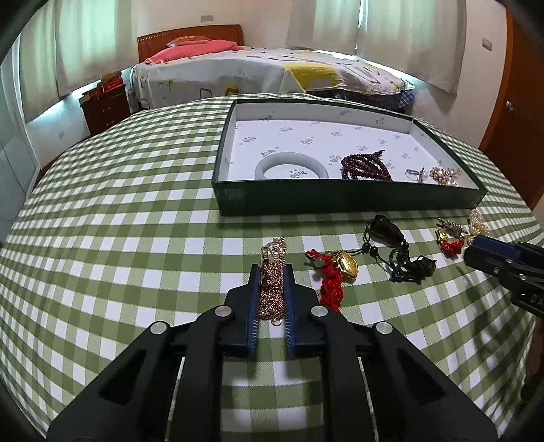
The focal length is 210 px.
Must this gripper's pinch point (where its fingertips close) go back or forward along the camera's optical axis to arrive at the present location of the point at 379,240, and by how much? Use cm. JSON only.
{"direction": "forward", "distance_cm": 2.2}

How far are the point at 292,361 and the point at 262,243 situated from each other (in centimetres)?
8.2

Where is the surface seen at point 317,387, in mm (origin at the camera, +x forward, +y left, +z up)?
(84, -24, -91)

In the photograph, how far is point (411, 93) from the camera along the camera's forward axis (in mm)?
1067

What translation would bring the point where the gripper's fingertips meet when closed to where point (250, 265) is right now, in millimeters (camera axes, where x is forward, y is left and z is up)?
(6, 14, 4)

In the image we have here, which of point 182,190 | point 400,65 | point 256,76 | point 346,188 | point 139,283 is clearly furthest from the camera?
point 400,65

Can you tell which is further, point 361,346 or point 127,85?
point 127,85

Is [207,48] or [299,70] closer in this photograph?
[299,70]

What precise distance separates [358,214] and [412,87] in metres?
1.728

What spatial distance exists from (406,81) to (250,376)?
6.261 feet

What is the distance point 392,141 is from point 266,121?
8.08 inches

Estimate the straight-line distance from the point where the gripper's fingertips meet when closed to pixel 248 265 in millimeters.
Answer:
18

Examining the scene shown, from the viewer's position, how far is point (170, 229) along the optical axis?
6.05 inches

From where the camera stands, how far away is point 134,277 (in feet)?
0.403

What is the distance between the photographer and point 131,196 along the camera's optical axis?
0.179 m

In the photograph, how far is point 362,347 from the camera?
0.191ft

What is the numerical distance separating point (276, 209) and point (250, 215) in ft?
0.072

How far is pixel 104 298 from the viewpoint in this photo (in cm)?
10.8

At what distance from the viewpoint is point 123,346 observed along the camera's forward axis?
88 mm

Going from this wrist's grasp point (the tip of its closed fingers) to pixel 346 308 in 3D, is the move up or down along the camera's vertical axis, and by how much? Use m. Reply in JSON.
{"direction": "down", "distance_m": 0.021}

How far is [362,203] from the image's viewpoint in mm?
164

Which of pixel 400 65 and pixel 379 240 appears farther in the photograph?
pixel 400 65

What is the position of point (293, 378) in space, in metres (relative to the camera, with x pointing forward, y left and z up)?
(0.088, -0.011, -0.085)

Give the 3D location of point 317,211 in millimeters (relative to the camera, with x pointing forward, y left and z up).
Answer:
(169, -37, 6)

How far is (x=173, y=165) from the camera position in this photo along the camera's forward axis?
0.705ft

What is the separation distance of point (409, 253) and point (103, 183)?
335mm

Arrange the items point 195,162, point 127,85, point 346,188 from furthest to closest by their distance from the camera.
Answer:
point 127,85 > point 195,162 > point 346,188
